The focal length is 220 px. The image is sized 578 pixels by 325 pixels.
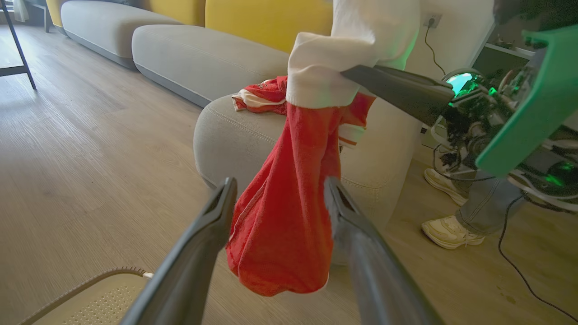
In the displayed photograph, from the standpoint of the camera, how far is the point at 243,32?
62.74 inches

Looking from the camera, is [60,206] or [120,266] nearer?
[120,266]

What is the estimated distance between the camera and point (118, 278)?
40.3cm

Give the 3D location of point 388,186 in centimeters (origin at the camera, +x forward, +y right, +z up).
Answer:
(47.7, 21.9, -6.8)

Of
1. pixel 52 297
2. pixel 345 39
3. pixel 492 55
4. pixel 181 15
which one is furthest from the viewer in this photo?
pixel 181 15

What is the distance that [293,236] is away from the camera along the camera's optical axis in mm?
181

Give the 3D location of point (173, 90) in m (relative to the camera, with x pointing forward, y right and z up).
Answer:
(1.332, -0.689, 0.393)

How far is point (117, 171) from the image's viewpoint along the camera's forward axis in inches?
31.38

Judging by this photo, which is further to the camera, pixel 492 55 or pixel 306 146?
pixel 492 55

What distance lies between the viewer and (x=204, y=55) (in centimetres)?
110.7

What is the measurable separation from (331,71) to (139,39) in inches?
65.12

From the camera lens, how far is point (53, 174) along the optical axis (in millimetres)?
725

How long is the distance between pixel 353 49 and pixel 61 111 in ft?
4.70

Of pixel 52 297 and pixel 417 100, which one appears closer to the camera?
pixel 417 100

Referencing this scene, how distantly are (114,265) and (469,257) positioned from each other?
1.12 metres

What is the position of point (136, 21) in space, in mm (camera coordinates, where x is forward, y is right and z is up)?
(1464, -1029, 910)

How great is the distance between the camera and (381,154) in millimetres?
524

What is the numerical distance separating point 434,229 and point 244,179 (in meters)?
0.71

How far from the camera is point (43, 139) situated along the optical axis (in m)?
0.84

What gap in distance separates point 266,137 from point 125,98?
1.16 m

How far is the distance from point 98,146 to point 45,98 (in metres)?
0.58

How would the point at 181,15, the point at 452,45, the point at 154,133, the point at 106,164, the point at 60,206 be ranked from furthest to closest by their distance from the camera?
the point at 181,15 → the point at 452,45 → the point at 154,133 → the point at 106,164 → the point at 60,206

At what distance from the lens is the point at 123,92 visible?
1.28 metres
